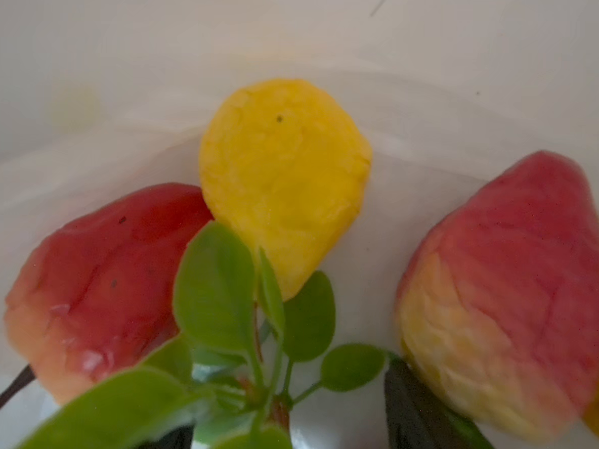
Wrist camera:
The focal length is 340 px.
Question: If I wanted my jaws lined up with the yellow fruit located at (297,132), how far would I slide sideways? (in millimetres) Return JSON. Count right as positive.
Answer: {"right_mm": 4}

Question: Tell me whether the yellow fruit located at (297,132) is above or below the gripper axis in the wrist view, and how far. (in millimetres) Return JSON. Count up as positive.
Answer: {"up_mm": 55}

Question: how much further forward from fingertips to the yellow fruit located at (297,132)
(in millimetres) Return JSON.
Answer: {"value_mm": 36}

